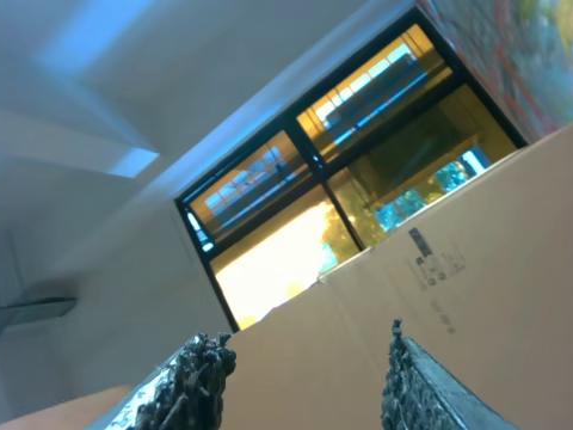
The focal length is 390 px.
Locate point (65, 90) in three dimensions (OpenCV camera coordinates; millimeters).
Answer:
(-1324, -749, 2385)

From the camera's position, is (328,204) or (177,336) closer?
(328,204)

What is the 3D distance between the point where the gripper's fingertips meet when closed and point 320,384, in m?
0.889

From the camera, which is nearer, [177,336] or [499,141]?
[499,141]

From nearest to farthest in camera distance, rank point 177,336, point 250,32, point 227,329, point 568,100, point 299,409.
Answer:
point 299,409
point 568,100
point 250,32
point 227,329
point 177,336

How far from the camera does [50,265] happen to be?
336.3cm

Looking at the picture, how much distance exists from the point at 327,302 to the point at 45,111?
202.5cm

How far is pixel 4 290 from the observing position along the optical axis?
357.0cm

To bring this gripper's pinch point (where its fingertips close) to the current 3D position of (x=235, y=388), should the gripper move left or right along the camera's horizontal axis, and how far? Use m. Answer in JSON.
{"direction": "left", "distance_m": 0.135}

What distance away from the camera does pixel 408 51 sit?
262.4 cm

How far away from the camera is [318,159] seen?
114.15 inches

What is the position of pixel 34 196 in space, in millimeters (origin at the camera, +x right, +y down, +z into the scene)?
(-2048, -151, 3253)

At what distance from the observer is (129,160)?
2722mm

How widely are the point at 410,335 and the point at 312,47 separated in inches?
83.24

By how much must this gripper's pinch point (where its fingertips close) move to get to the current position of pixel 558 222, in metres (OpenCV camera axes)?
(0.506, -0.020, 0.600)

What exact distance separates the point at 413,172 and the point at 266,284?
4.552 feet

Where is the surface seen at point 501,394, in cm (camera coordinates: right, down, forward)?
(42.0, 35.0, 72.7)

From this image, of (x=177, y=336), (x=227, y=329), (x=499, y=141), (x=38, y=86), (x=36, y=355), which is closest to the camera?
(x=38, y=86)

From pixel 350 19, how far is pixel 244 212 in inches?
63.35

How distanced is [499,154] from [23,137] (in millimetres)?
2741

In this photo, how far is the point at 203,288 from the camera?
10.300ft

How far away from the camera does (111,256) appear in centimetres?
359.4

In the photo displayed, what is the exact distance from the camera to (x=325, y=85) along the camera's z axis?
283.3 cm

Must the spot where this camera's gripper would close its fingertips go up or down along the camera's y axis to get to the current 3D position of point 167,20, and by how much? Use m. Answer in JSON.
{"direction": "up", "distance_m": 1.185}

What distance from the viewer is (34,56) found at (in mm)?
2175

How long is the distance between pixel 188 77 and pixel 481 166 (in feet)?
6.899
